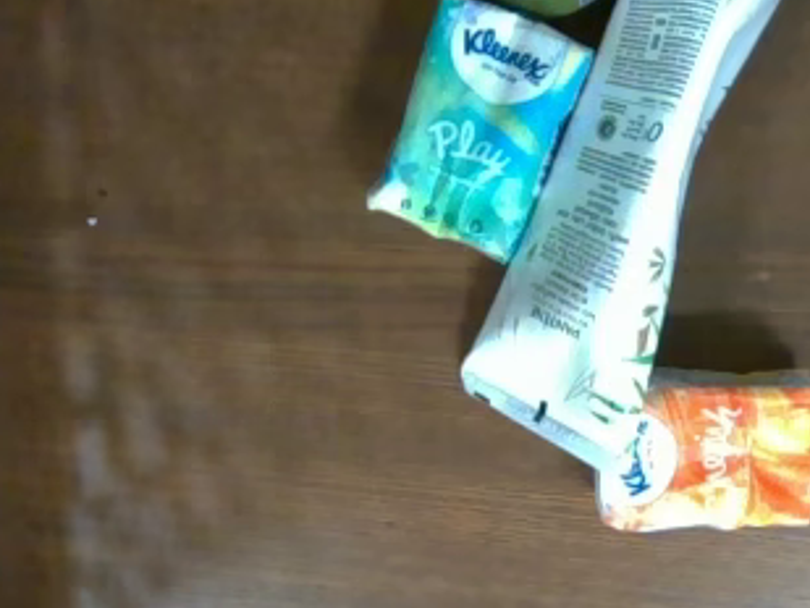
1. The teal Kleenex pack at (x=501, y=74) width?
1.9 inches
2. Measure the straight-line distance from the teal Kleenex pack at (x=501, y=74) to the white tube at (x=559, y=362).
3.7 inches
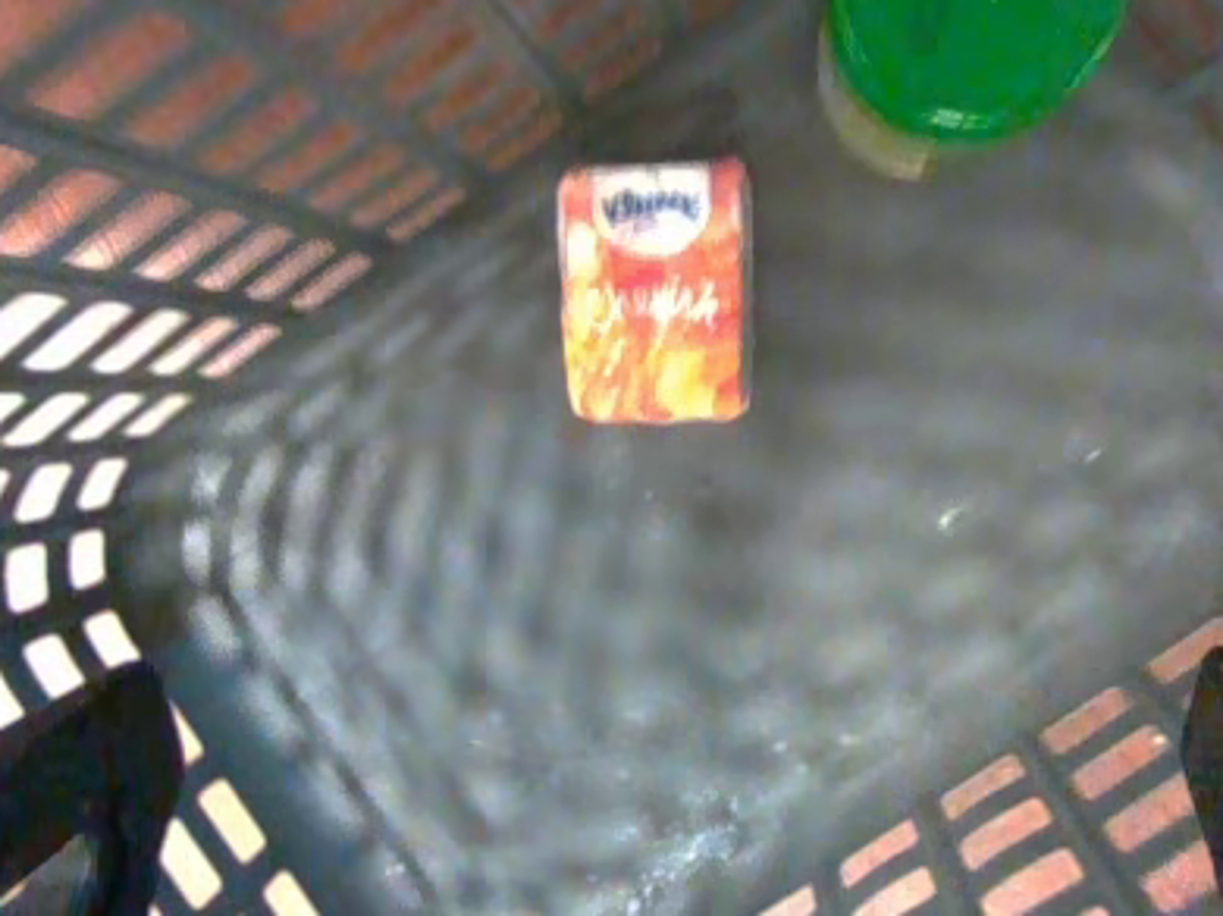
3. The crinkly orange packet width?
2.2 inches
